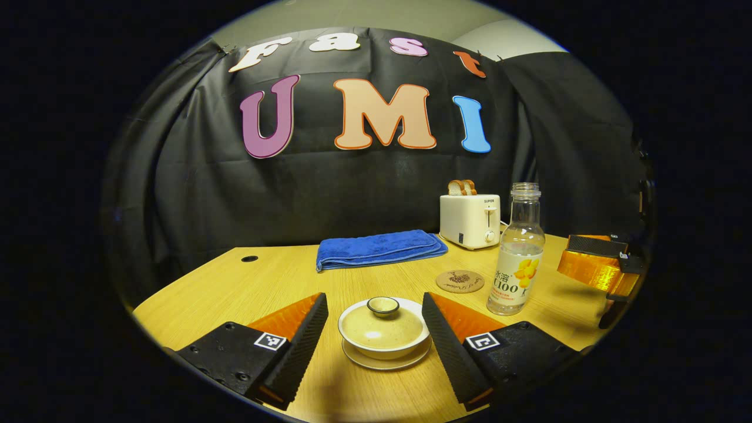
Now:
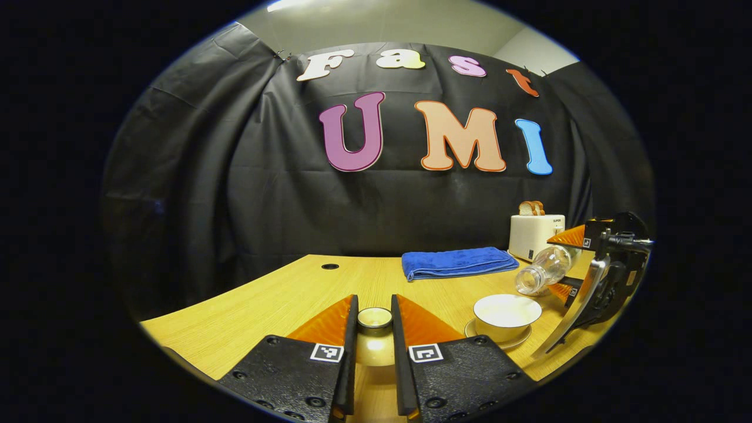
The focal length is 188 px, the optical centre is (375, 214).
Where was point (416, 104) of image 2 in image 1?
[335, 83]
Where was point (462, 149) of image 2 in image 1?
[383, 126]
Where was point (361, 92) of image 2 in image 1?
[283, 76]
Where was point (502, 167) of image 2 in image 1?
[431, 144]
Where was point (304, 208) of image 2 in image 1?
[224, 200]
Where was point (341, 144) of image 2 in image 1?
[256, 130]
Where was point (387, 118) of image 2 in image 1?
[303, 100]
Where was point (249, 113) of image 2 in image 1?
[179, 109]
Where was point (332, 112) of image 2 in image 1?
[251, 99]
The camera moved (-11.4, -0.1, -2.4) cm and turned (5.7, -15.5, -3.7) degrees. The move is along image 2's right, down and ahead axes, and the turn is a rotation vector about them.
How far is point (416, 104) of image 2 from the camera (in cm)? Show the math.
In image 1: (335, 83)
Lens distortion: too large to triangulate
Depth by eye ≈ 60.6 cm
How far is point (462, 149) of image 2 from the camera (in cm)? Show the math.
In image 1: (383, 126)
Lens distortion: too large to triangulate
Depth by eye ≈ 59.9 cm
